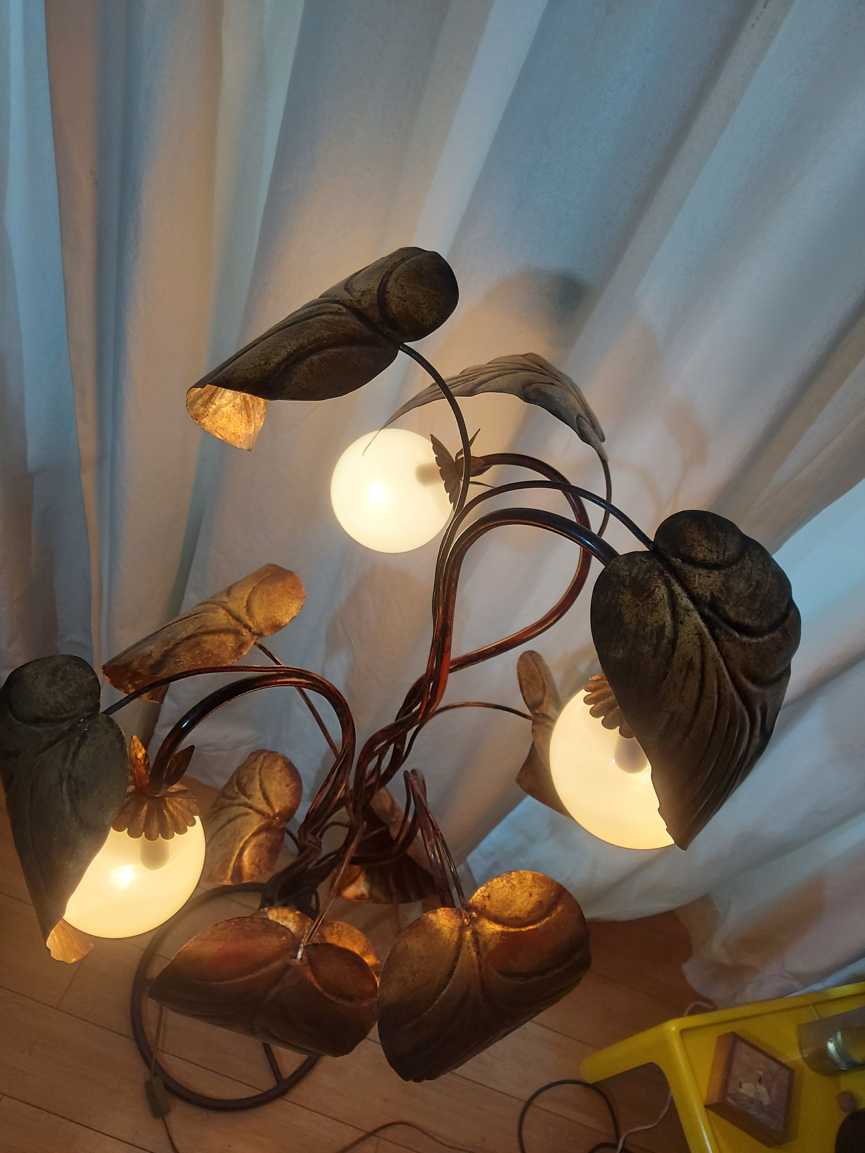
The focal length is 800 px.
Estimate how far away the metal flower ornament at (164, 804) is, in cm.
63.0
